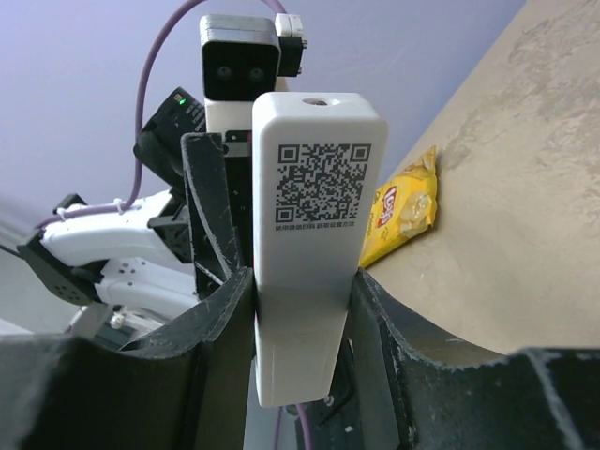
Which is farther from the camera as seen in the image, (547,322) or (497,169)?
(497,169)

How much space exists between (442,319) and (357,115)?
35.5 cm

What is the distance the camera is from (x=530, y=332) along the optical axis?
0.306 meters

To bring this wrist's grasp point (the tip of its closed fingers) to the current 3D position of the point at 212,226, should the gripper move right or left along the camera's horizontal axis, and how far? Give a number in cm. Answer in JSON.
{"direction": "left", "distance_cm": 4.6}

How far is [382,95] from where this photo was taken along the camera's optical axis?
2.252ft

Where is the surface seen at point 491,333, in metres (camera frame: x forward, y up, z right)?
(0.337, -0.094, 0.170)

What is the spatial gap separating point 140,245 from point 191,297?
0.111 meters

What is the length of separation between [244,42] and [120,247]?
0.965ft

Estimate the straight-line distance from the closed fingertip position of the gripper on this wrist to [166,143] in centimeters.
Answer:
18.0

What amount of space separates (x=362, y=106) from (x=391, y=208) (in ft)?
1.627

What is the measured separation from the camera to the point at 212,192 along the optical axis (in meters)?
0.193

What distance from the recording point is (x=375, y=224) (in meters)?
0.611

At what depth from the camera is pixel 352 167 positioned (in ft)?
0.333

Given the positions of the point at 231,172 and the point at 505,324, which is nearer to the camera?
the point at 231,172

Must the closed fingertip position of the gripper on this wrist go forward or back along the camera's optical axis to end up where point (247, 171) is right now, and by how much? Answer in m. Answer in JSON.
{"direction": "forward", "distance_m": 0.073}

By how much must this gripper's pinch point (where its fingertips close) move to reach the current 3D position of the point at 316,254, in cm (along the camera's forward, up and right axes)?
(-3.0, 1.0, 0.4)

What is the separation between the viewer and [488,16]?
0.650 m

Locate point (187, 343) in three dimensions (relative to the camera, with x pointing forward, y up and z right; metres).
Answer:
(0.075, -0.023, -0.024)

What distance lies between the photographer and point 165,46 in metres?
0.625

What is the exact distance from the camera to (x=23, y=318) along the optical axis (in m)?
2.413

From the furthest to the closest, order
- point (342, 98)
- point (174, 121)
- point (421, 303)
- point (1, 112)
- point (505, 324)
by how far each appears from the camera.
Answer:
point (1, 112)
point (421, 303)
point (505, 324)
point (174, 121)
point (342, 98)

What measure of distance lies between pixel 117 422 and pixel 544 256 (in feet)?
1.251

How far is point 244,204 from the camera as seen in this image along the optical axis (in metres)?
0.216

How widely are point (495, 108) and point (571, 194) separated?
0.240 metres

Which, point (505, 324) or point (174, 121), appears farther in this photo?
point (505, 324)

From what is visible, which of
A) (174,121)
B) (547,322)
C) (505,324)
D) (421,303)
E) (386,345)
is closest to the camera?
(386,345)

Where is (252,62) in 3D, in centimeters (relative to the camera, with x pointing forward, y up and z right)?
(20.3, 9.3, -3.0)
